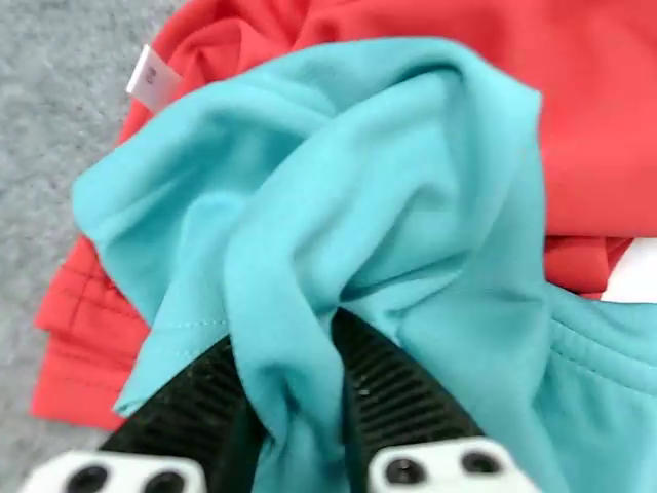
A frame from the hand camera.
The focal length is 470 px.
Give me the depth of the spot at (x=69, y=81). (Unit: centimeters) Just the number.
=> 13.1
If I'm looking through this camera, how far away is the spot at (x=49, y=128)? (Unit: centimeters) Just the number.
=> 13.0
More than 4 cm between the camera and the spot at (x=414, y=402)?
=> Yes
